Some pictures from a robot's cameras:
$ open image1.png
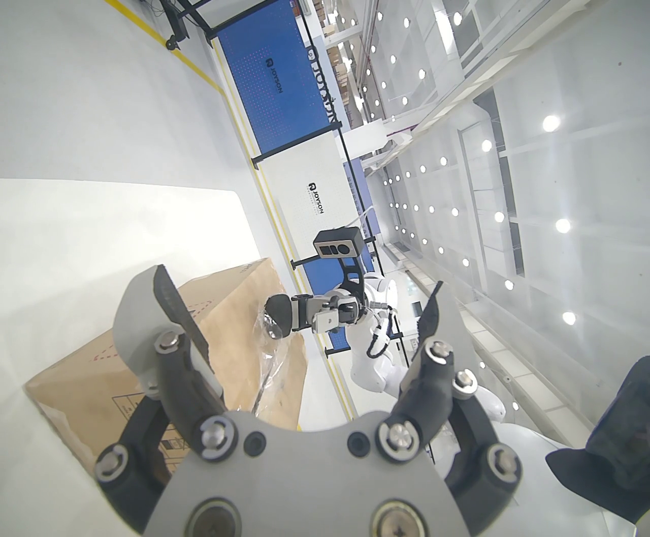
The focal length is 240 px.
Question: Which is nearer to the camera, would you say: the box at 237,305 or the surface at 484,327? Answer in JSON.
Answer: {"result": "box at 237,305"}

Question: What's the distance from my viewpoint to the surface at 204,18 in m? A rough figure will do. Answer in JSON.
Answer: {"result_m": 2.4}

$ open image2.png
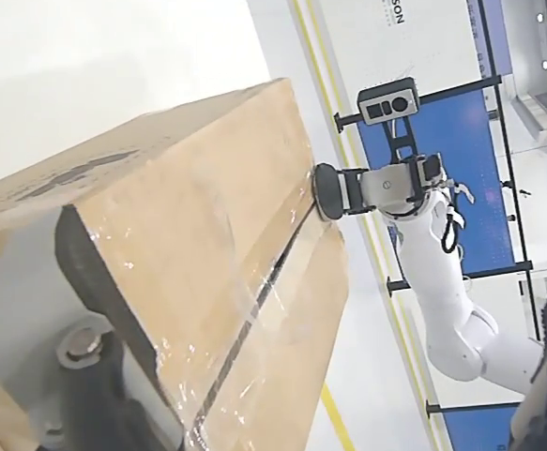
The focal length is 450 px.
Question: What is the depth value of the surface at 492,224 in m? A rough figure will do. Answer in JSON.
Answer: {"result_m": 3.1}

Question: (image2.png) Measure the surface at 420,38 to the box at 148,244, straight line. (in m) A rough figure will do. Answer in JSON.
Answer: {"result_m": 3.0}

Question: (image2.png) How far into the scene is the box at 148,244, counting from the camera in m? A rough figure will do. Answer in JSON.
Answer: {"result_m": 0.2}

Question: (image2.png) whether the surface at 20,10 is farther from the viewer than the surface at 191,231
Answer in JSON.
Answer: {"result": true}

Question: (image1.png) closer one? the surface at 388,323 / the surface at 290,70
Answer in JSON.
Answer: {"result": "surface at 388,323"}

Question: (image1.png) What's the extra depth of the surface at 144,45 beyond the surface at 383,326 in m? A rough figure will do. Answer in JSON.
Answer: {"result_m": 1.1}

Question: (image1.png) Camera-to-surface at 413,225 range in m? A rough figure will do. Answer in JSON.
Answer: {"result_m": 6.9}

